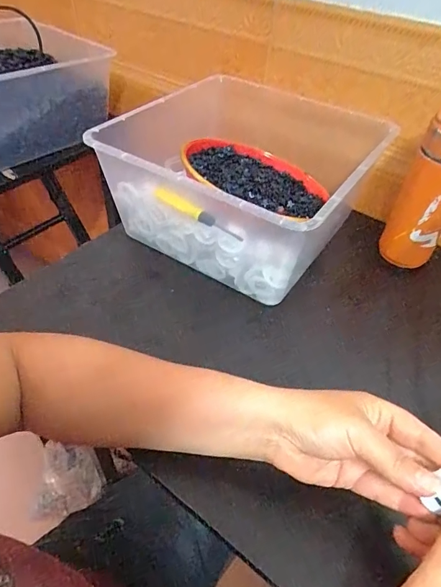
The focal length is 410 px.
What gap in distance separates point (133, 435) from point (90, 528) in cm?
24.4

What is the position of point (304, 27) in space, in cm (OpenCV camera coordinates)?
(12.1, -38.1, 58.6)

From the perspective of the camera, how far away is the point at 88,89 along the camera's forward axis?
0.715 meters

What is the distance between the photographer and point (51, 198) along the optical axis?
3.048ft

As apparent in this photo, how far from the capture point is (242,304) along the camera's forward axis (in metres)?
0.492

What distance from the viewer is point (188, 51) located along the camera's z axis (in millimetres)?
830

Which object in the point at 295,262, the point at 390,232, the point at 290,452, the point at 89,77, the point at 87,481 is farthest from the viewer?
the point at 87,481

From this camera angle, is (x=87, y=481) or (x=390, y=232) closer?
(x=390, y=232)

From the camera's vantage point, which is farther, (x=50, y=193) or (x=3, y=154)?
(x=50, y=193)

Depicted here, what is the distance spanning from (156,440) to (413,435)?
0.196 meters

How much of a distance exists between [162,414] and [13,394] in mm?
111

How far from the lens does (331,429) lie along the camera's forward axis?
290 millimetres

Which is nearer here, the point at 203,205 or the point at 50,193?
the point at 203,205

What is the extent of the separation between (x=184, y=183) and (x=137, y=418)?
243 mm

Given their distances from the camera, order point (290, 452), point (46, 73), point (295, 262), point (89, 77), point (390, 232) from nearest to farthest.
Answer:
point (290, 452)
point (295, 262)
point (390, 232)
point (46, 73)
point (89, 77)

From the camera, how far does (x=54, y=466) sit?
40.30 inches

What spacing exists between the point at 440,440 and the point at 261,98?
600mm

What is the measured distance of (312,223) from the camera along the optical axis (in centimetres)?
37.9

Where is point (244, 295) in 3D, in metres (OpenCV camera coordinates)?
(0.030, 0.003, 0.507)

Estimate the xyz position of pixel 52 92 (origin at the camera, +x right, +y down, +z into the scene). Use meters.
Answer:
(-0.274, -0.329, 0.668)

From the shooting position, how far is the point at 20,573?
220mm

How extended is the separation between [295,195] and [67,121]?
0.431 meters

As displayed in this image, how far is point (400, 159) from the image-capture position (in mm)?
571
